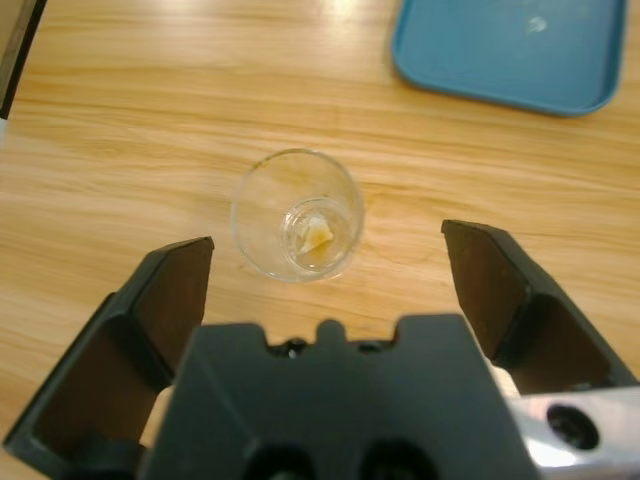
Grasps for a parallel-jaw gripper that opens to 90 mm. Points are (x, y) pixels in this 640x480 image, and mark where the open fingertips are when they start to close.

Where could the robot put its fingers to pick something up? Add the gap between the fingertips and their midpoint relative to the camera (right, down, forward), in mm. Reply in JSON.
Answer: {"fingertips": [[231, 175], [298, 211]], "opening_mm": 63, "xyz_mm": [-48, -51, 231]}

